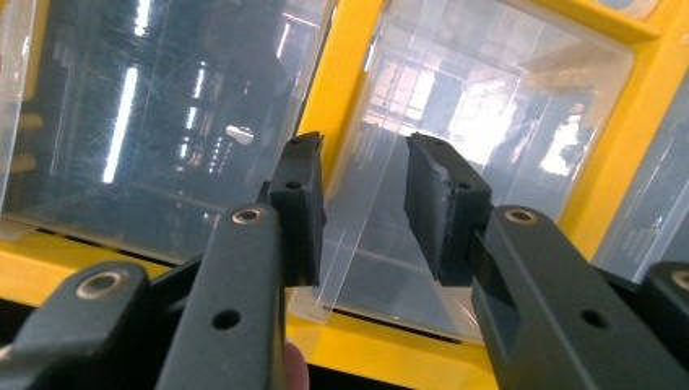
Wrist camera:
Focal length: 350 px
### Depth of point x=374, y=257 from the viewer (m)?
0.12m

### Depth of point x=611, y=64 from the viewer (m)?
0.11m

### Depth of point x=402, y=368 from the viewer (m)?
0.12m

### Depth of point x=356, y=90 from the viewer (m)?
0.10m

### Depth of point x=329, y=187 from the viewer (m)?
0.10m

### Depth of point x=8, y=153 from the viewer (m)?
0.10m

